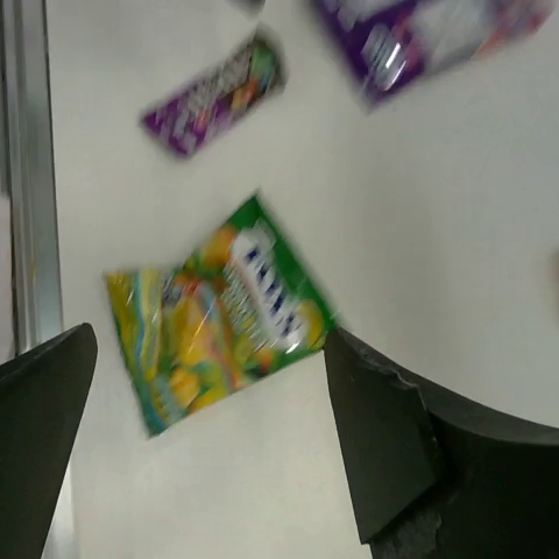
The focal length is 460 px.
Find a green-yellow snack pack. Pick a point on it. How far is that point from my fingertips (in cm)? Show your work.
Where the fingertips would meet: pixel (209, 337), depth ≈ 14.9 cm
Green-yellow snack pack: pixel (211, 325), depth ≈ 34.4 cm
Forward = object depth − fingertip depth = 34.4 − 14.9 = 19.5 cm
Right of the fingertips ≈ -0.7 cm
Down from the fingertips ≈ 1.3 cm
Straight-line distance = √(forward² + right² + down²) = √(19.5² + (-0.7)² + 1.3²) = 19.6 cm
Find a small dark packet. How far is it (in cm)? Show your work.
Location: (213, 101)
Opposite edges: (160, 140), (279, 53)
Span in the image = √((279 − 160)² + (140 − 53)²) = 147 px
Real span ≈ 14.1 cm
Depth = focal length × real span / span in the image = 460 × 14.1 / 147 = 44.1 cm
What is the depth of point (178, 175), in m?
0.42
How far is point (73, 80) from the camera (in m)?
0.44
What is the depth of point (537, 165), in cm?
41.2
